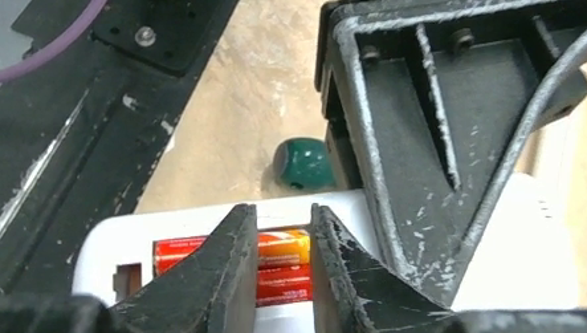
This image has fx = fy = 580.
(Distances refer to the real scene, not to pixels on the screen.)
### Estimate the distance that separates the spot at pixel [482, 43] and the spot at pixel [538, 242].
0.061 m

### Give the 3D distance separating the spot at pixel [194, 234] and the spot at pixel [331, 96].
0.068 m

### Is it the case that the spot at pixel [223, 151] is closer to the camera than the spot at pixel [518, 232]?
no

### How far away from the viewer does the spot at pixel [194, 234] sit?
0.162 m

